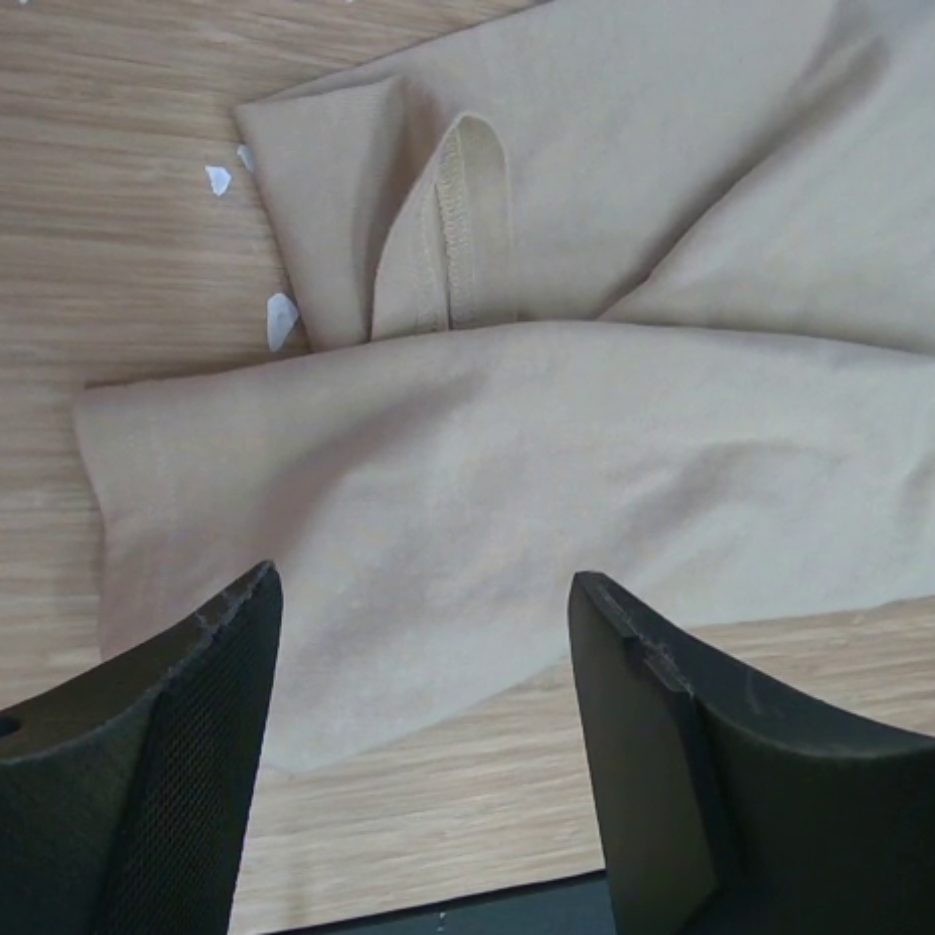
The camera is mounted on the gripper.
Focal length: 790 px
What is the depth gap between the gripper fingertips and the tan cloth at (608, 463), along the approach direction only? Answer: 95 millimetres
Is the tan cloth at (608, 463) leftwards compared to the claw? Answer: no
